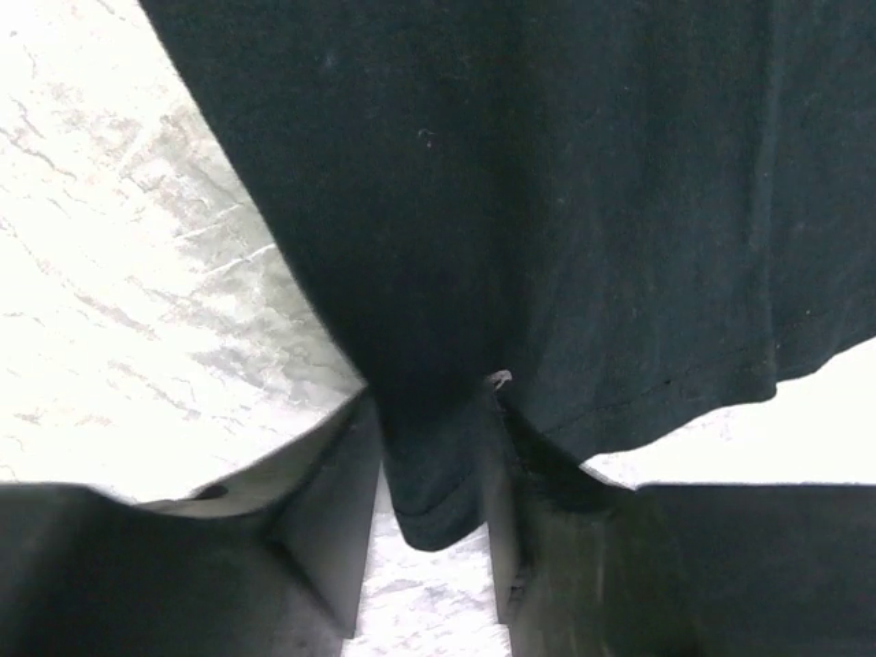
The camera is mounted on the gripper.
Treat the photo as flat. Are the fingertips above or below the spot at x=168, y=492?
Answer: above
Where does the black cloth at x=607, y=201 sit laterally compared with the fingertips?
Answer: right 1.8 in
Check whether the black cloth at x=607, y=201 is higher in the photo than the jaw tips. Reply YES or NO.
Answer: YES
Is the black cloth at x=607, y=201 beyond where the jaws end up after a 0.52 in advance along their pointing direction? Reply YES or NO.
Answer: YES
